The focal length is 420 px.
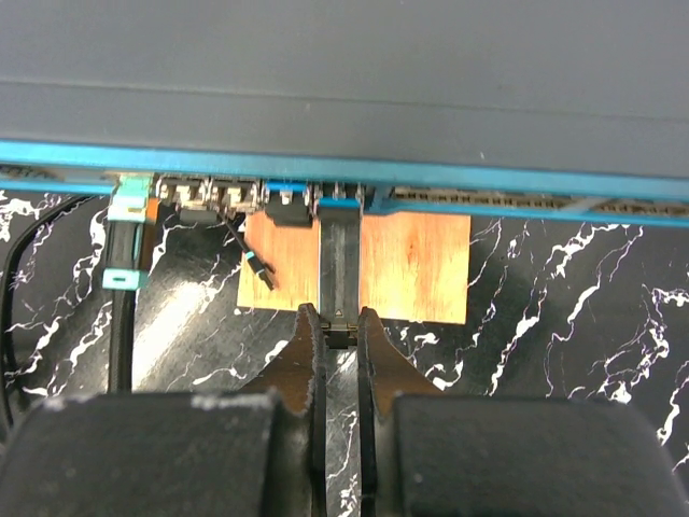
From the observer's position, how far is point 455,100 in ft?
0.360

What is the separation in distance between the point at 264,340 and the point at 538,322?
278 millimetres

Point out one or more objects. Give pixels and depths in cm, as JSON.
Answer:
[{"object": "slim dark plug", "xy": [339, 260], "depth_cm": 14.1}, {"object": "teal-tagged connector", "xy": [130, 206], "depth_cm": 12.8}, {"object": "copper-brown board", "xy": [415, 264], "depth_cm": 41.5}]

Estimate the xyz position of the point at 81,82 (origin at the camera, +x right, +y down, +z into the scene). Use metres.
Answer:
(-0.070, -0.047, 0.108)

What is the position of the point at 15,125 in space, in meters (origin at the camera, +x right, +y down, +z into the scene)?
(-0.085, -0.035, 0.107)

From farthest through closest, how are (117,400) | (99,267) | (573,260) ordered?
1. (573,260)
2. (99,267)
3. (117,400)

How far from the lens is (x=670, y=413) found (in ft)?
1.397

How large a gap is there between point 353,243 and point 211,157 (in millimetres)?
54

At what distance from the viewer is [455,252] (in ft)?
1.374

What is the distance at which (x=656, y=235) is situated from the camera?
44.5 centimetres

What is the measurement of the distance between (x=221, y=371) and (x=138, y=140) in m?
0.337

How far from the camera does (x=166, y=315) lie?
1.343ft

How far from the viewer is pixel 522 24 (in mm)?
112

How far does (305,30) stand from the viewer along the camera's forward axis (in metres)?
0.111

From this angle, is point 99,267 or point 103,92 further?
point 99,267

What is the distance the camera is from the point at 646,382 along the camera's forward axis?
42.9 cm

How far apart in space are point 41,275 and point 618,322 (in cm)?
58.3

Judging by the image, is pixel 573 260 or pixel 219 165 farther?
pixel 573 260
